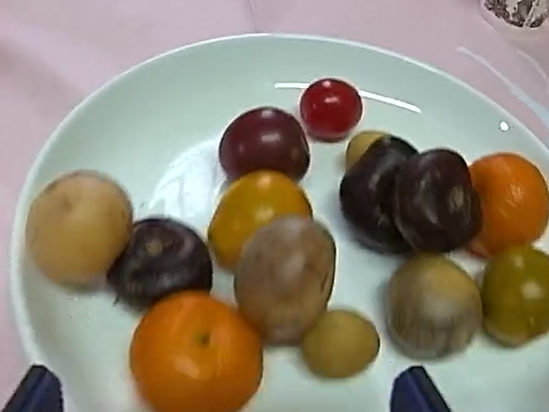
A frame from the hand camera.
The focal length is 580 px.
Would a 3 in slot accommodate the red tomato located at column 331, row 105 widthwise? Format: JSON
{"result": true}
